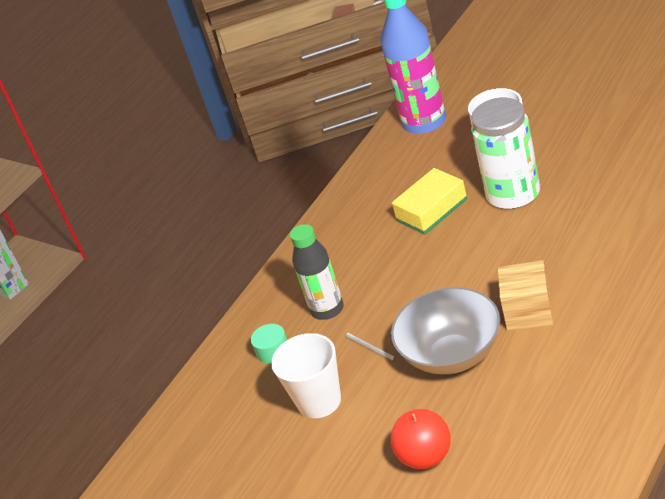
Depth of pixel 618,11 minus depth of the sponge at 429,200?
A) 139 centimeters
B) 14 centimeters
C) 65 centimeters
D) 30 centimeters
D) 30 centimeters
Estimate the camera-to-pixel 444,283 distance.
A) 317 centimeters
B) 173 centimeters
B) 173 centimeters
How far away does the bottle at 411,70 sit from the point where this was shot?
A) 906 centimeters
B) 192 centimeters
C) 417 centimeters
B) 192 centimeters
